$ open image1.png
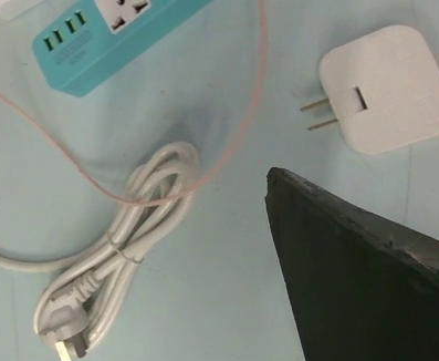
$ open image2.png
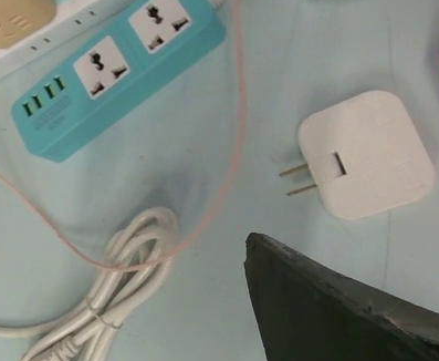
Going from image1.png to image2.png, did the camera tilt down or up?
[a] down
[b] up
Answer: [b] up
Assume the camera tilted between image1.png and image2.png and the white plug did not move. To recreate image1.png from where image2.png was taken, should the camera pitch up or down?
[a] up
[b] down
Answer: [b] down
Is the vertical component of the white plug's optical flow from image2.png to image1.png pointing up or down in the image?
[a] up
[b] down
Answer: [a] up
